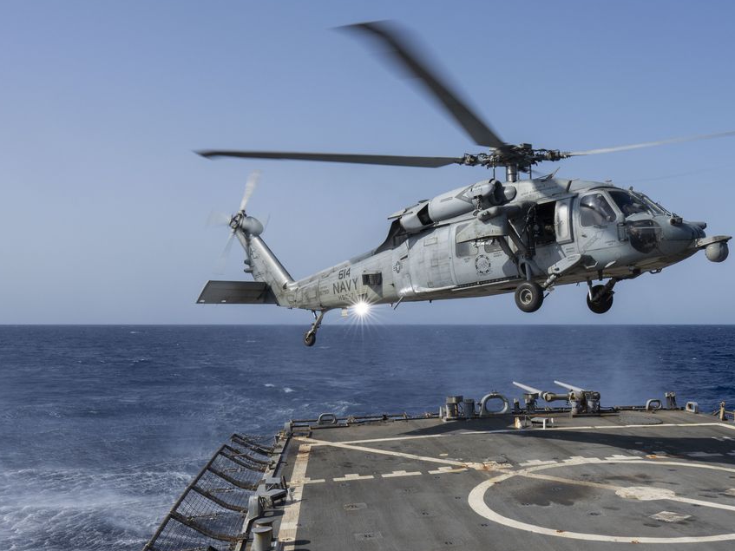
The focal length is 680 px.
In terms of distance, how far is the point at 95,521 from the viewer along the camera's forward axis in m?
31.8

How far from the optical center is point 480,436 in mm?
25957

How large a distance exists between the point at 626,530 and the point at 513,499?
3498 mm

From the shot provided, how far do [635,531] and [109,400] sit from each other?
206ft

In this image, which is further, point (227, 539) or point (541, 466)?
point (541, 466)

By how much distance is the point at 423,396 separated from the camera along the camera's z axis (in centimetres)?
6851

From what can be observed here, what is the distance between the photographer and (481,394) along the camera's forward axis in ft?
229

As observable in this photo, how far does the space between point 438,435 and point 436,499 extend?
9.22 metres

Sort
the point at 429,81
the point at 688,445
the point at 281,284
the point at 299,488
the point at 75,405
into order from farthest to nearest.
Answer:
the point at 75,405
the point at 281,284
the point at 688,445
the point at 299,488
the point at 429,81

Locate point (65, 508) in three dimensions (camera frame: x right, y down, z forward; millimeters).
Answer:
(-14375, 11192, 33774)

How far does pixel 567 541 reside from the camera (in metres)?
13.8

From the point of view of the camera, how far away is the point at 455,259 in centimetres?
2235

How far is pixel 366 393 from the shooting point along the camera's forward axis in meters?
71.0

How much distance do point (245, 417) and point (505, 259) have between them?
4092 cm

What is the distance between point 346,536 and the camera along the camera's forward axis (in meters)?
14.9

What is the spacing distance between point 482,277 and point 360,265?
5880mm

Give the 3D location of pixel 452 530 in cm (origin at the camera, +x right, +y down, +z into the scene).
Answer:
(193, 574, 1495)

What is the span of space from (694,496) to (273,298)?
2049 cm

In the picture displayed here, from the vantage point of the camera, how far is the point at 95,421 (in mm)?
56485

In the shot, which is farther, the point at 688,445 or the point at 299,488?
the point at 688,445

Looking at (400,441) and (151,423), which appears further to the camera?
(151,423)

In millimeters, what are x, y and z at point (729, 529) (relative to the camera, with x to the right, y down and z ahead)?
(7936, 5572, 13980)

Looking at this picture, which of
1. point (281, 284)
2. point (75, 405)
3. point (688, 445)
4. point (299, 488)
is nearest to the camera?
point (299, 488)
